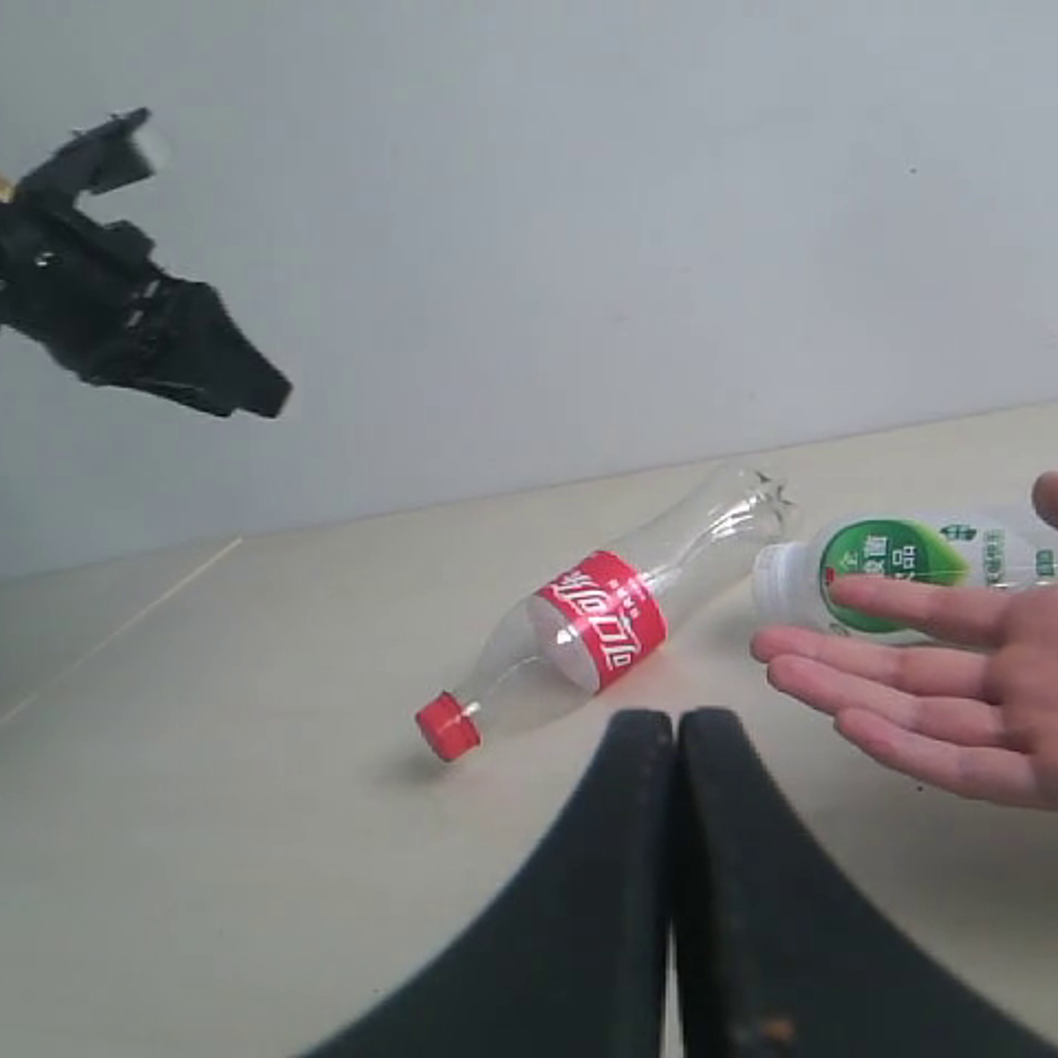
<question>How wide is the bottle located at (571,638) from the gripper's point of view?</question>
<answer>6cm</answer>
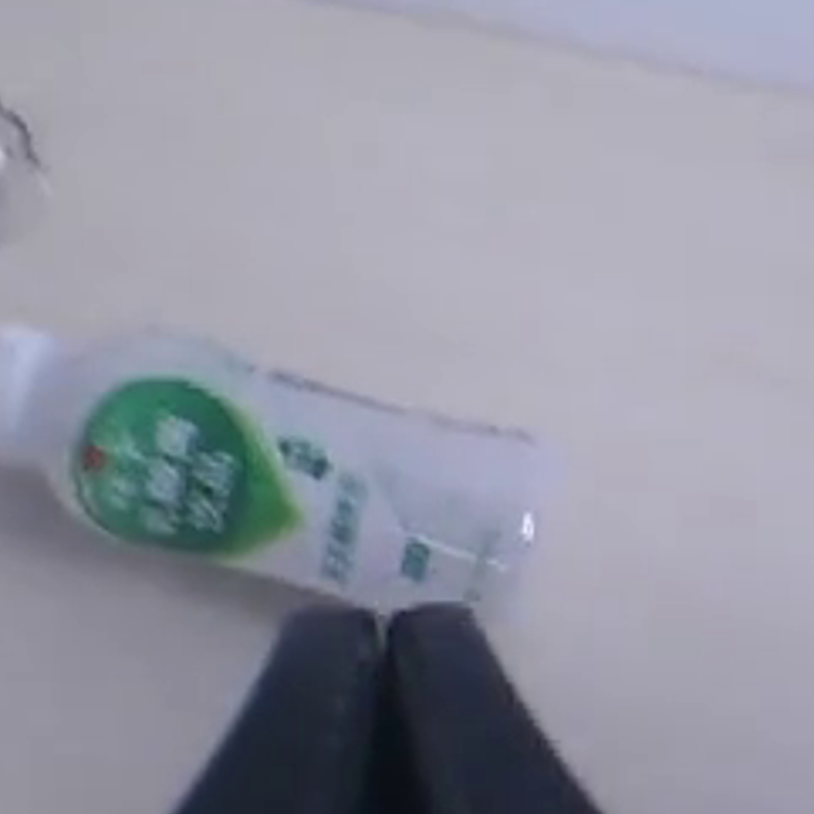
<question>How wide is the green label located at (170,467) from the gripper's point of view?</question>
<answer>6cm</answer>
